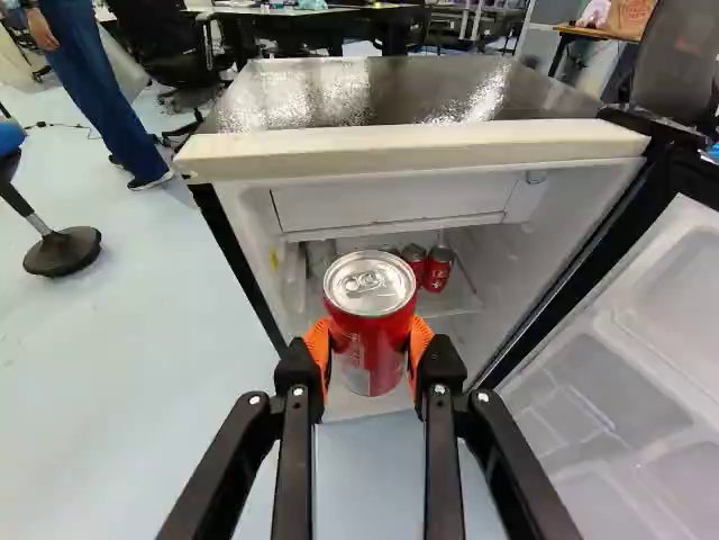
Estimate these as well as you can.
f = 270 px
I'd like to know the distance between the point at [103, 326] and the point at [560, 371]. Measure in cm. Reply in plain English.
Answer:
A straight line from the point at [103, 326] to the point at [560, 371] would be 144.3 centimeters long.
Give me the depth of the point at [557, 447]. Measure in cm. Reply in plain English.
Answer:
From the viewpoint of this photo, the point at [557, 447] is 43.2 centimeters away.
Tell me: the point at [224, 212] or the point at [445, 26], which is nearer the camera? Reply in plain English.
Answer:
For the point at [224, 212] versus the point at [445, 26], closer to the camera is the point at [224, 212].
